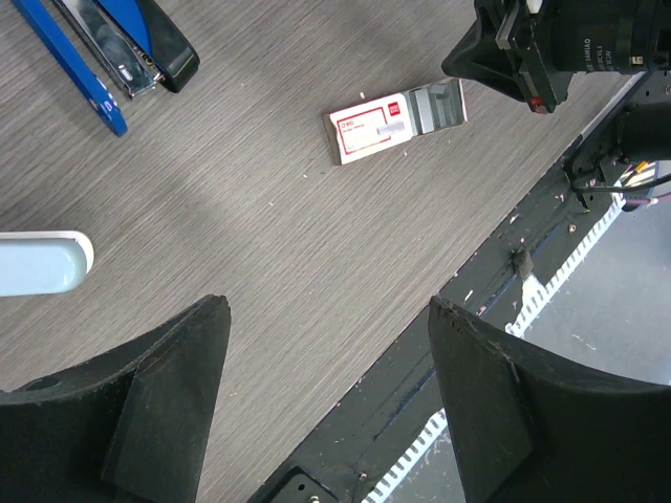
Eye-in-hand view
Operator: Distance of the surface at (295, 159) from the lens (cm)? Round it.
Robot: 31 cm from the camera.
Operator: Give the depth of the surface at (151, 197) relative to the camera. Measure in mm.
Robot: Maybe 272 mm.
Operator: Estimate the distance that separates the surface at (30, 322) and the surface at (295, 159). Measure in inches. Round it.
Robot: It's about 8 in.
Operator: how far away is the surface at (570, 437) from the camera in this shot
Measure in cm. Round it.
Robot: About 6 cm.
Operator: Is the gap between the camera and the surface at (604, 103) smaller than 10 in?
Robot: no
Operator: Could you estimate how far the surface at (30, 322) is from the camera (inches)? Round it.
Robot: Approximately 10 in.
